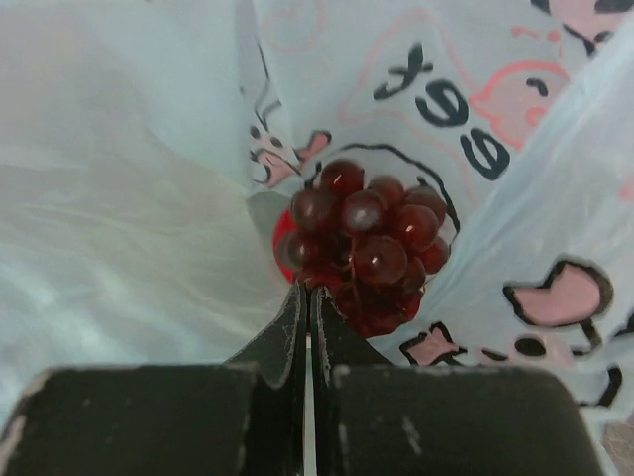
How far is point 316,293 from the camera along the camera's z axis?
0.13m

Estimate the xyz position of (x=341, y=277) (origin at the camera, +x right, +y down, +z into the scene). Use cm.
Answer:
(1.2, 1.8, 17.9)

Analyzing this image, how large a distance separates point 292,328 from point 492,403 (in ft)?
0.23

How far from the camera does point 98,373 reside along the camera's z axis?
33 mm

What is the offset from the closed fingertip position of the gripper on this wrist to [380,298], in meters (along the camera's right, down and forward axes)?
(0.032, 0.007, 0.030)

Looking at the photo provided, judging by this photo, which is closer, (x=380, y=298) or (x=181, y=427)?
(x=181, y=427)

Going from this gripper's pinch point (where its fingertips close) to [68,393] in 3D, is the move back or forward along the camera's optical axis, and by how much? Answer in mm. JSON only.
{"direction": "back", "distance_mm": 116}

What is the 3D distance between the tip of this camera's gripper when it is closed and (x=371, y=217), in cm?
5.1

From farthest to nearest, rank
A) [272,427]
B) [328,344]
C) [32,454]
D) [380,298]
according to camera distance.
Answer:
[380,298] → [328,344] → [272,427] → [32,454]

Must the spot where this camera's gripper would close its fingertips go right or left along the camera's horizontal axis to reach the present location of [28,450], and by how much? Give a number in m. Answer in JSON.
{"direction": "left", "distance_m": 0.020}

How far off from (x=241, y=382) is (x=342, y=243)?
0.16 meters

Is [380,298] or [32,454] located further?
[380,298]

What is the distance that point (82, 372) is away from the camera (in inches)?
1.31

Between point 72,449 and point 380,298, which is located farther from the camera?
point 380,298

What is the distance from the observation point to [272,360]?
0.08m

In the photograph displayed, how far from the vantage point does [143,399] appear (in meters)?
0.03

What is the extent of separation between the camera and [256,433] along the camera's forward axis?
4.0 cm

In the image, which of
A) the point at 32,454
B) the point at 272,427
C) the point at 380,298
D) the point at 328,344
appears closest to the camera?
the point at 32,454

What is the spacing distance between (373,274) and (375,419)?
5.49 inches

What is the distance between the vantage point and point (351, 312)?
0.17 metres

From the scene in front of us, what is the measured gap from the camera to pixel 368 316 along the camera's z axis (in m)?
0.18

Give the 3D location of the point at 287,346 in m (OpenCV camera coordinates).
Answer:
(-0.006, 0.024, 0.087)

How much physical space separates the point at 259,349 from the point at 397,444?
0.06m

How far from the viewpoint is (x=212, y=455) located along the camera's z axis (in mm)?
30

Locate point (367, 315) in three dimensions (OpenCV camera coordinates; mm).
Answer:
(24, 35, 176)
